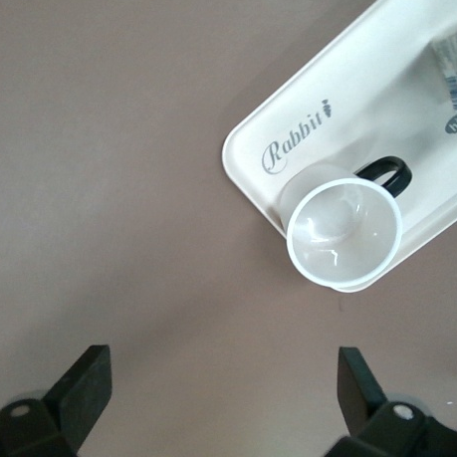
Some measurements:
The move that takes the tool tip to the cup, in its own frame, is 10.7 centimeters to the right, 4.5 centimeters up and 24.3 centimeters forward.
Along the tool axis, the tray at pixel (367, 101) sits beyond the tool tip by 21.6 centimeters.
For alignment with the black handle, the direction of travel is right.
The side-to-side move that centers the gripper on the tray is 12.4 centimeters to the right.
In the end effector frame, the vertical misalignment between the approach axis and the black handle is 9.7 centimeters up.
